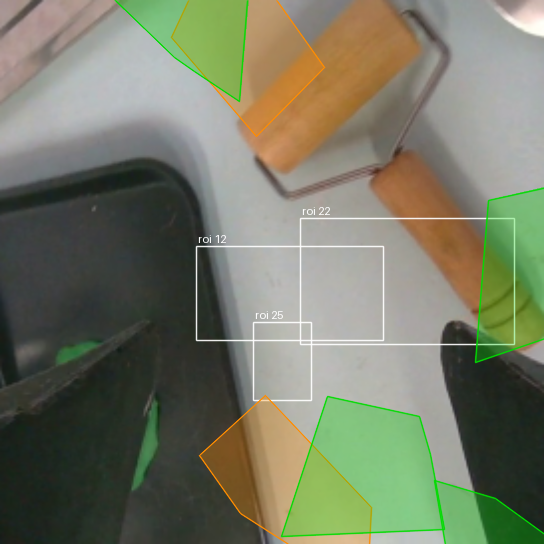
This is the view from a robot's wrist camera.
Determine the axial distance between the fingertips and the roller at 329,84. 5.4 inches more.
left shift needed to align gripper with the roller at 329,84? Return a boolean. false
